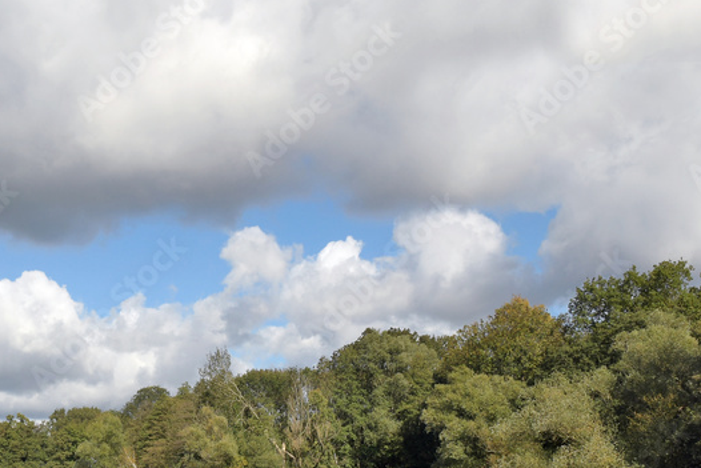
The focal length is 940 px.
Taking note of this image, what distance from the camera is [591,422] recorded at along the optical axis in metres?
66.5

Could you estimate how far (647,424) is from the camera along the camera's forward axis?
6476 cm

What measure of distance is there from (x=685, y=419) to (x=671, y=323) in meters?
14.9

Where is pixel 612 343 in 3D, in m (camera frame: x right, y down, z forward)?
(20.70, 8.87, 77.71)

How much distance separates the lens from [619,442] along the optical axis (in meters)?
64.4

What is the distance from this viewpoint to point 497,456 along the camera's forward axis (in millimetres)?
72270

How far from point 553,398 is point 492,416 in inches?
463

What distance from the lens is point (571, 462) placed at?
6232 centimetres

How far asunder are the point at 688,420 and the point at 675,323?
1538 centimetres

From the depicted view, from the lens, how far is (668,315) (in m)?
73.5

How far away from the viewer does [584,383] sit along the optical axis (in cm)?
7221

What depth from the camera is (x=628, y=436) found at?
6421cm

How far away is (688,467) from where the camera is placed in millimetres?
58492

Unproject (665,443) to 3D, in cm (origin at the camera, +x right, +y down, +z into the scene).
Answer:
(1887, 1274, 5867)

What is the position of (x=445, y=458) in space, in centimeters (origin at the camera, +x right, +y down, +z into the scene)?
(798, 1897, 7967)

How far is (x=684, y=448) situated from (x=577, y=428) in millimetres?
8901
